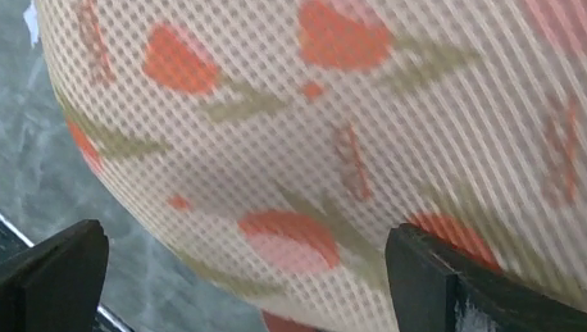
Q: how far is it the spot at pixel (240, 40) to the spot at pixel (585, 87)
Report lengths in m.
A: Roughly 0.073 m.
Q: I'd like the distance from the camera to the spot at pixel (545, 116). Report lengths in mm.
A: Close to 106 mm.
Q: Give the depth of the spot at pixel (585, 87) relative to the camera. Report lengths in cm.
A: That's 10.1 cm.
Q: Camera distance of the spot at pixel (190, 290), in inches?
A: I'd say 9.2 in.
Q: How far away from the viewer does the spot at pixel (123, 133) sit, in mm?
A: I'd say 158 mm.
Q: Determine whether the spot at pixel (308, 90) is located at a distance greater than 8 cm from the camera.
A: yep
